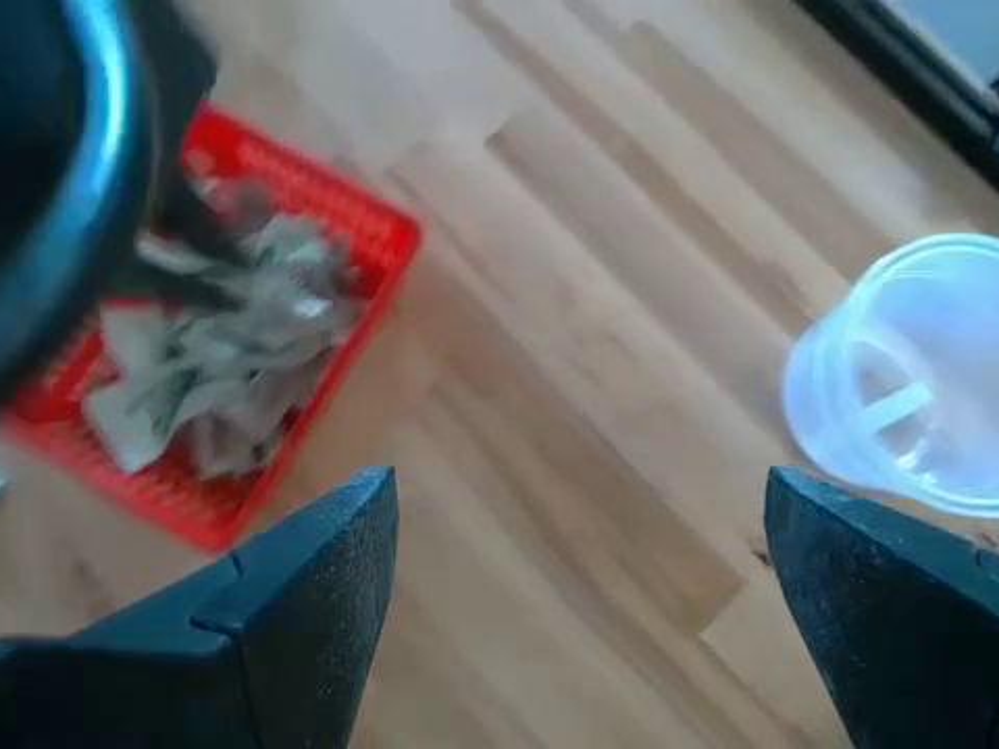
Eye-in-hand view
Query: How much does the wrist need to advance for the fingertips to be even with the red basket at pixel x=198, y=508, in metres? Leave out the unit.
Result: 0.142
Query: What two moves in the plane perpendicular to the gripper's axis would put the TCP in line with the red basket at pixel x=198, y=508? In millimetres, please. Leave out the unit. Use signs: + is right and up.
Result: -146, -91
